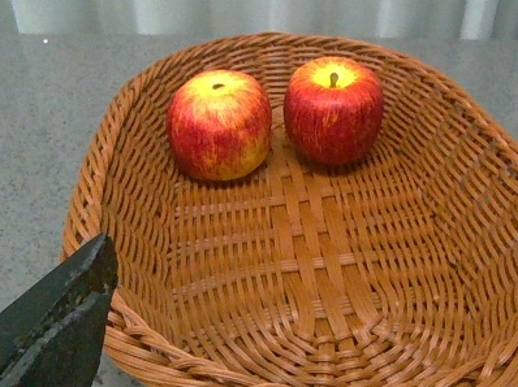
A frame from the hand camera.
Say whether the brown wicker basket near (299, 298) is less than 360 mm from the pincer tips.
yes
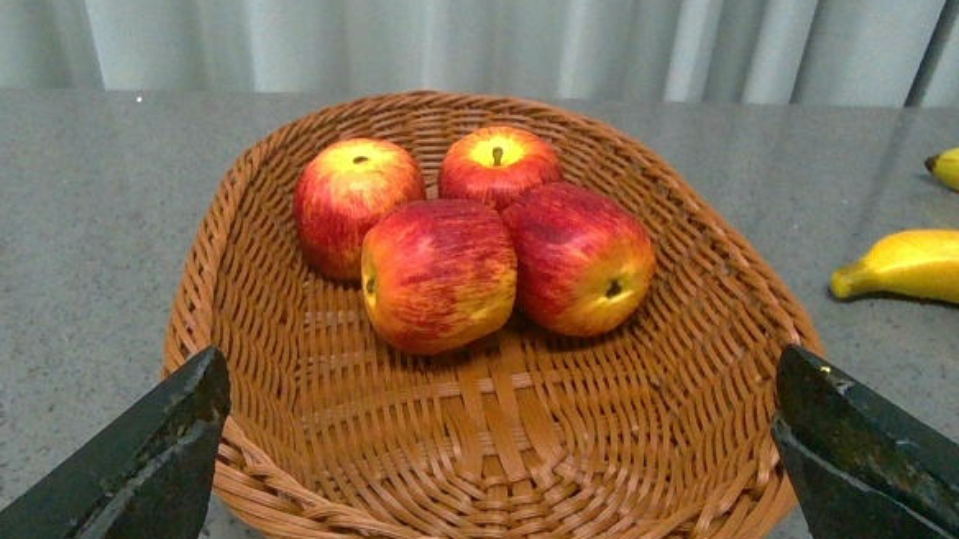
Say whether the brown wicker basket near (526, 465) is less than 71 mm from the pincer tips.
no
